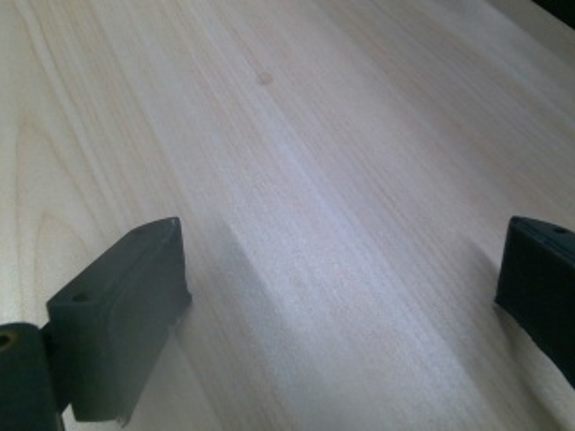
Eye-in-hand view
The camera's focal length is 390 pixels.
The z-distance from the camera to the point at (175, 173) is 12.3 cm.
In this photo, of the point at (151, 78) and the point at (340, 194), the more distant one is the point at (151, 78).
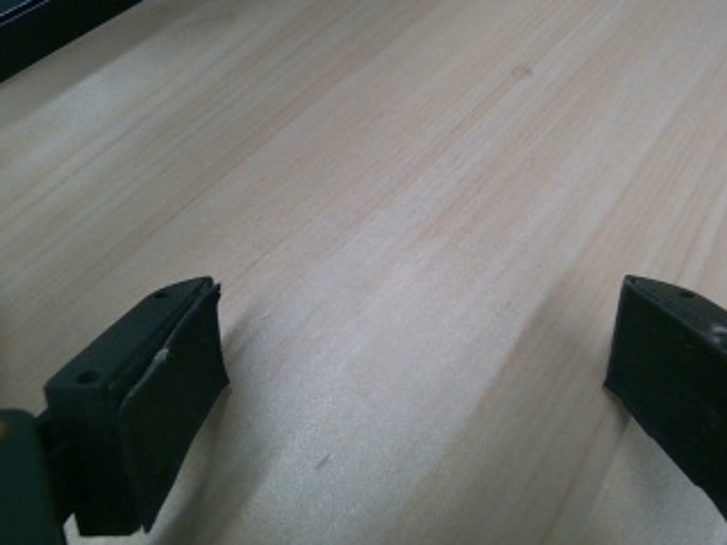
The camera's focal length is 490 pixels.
The z-distance from the camera to the point at (496, 103) is 13.9 cm.
In this photo, of the point at (712, 214) and the point at (87, 434), the more distant one is the point at (712, 214).
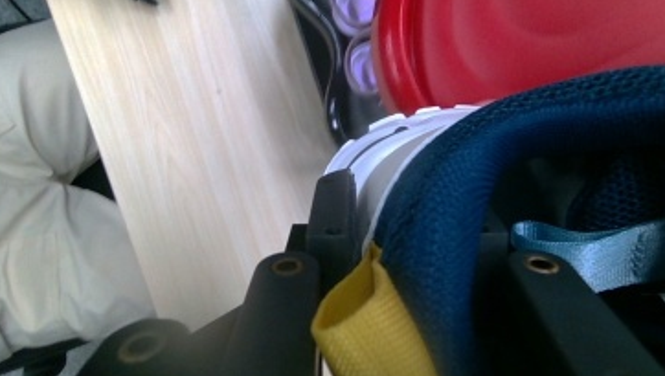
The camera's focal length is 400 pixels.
The z-distance from the camera to the point at (54, 66) is 54.3 cm.
In this photo, of the point at (300, 112) and the point at (342, 11), the more distant one is the point at (300, 112).
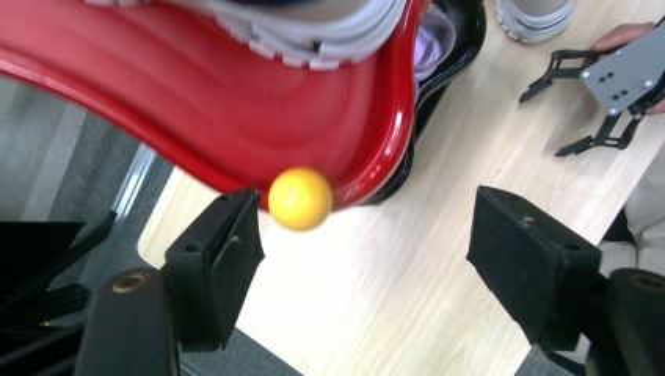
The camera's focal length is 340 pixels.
The z-distance from the camera to the point at (101, 74) is 16.3 cm.
In this photo, of the point at (635, 303) and the point at (181, 18), the more distant one is the point at (181, 18).
